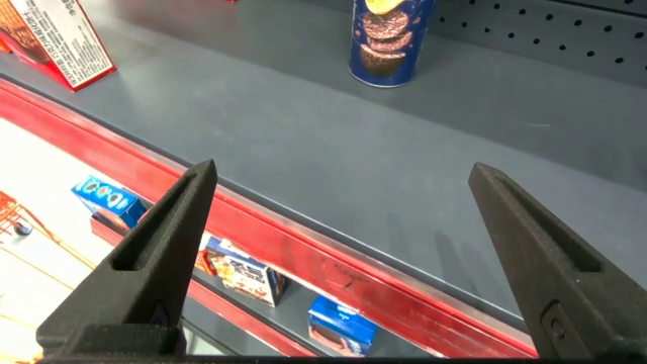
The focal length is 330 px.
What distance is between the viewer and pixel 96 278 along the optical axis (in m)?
0.072

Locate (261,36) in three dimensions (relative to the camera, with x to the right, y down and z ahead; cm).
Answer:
(-6.8, -16.3, 37.1)

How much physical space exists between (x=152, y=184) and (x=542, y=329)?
29.6 centimetres

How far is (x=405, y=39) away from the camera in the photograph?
0.952 ft

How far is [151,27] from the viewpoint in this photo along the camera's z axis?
15.30 inches

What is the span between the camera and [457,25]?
1.228 ft

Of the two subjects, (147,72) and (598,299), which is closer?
(598,299)

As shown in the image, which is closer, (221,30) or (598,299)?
(598,299)

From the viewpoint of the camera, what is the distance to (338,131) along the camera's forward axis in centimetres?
28.2

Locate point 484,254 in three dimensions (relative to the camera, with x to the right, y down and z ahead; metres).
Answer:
(0.108, 0.048, 0.221)

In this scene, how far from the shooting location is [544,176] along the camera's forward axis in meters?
0.261

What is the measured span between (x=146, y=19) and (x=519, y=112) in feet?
1.405

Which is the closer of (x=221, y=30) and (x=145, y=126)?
(x=145, y=126)

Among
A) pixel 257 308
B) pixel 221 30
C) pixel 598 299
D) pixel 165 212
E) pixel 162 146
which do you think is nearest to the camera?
pixel 598 299

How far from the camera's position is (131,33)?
383 mm

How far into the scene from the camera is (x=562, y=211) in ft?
0.793

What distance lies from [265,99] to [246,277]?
0.961 feet

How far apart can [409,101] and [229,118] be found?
16.5 cm

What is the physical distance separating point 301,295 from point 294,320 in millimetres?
39

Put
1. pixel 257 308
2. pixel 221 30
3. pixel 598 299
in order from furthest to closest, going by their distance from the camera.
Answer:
1. pixel 257 308
2. pixel 221 30
3. pixel 598 299

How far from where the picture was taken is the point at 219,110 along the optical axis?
0.299m

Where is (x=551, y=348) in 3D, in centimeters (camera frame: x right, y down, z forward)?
(5.6, 4.1, 8.0)

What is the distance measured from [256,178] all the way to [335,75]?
14.4 cm
